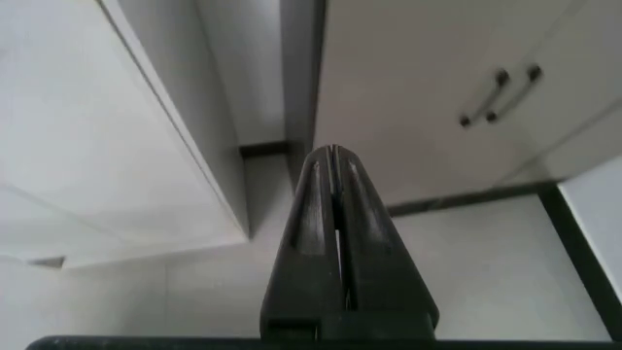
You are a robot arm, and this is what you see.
Operator: I want to know how far pixel [150, 329] is from the camera. Answer in inches.
Robot: approximately 31.0in
Operator: Tell me the distance from the viewpoint to pixel [401, 222]. Answer in inches.
Robot: approximately 37.8in
Operator: If you measured from the camera, would pixel [135, 329] or pixel [451, 217] be closer?
Robot: pixel [135, 329]
Operator: Can you tell how far pixel [258, 213] is from the camera (inches)?
Robot: approximately 36.3in
Operator: Quick one: depth of pixel [196, 253] (inches)?
Robot: approximately 34.2in
Operator: For this image, determine the depth of pixel [442, 297]. Answer in inches.
Robot: approximately 34.2in
